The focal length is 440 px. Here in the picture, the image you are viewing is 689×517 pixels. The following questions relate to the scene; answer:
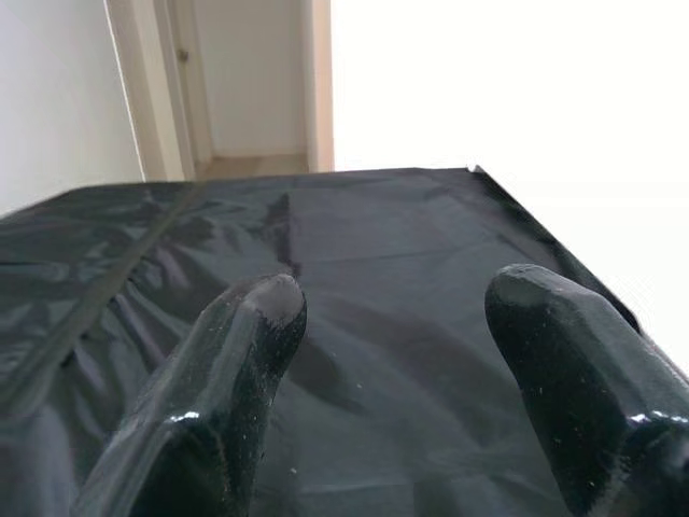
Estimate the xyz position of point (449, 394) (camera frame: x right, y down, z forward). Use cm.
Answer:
(4.6, 6.5, 20.6)

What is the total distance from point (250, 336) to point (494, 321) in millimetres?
55

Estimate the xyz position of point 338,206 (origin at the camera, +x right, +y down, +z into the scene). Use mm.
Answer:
(-14, -56, 472)

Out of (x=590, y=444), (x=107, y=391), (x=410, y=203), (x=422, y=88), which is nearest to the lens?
(x=590, y=444)

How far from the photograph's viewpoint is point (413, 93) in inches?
25.20

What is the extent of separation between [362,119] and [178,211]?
32.0 centimetres

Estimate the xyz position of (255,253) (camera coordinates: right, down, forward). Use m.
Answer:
(-0.079, -0.004, 0.360)

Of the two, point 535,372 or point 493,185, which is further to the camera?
point 493,185

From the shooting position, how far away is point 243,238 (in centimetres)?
39.0

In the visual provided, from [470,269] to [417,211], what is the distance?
137mm

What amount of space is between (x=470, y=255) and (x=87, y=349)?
0.27m

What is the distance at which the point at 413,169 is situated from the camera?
63.9 centimetres

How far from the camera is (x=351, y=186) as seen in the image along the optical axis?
0.55 m

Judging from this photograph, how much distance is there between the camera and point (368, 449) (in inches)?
7.02

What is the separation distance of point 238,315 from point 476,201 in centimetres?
42.6

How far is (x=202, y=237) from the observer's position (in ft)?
1.29

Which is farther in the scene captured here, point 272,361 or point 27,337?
point 27,337

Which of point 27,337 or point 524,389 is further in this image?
point 27,337

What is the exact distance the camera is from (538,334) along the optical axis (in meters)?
0.08

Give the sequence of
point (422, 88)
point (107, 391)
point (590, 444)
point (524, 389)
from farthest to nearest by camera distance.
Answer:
point (422, 88) > point (107, 391) > point (524, 389) > point (590, 444)

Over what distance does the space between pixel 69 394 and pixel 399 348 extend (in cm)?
16.8

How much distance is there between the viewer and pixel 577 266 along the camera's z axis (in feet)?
1.04

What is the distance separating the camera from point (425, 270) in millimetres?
326
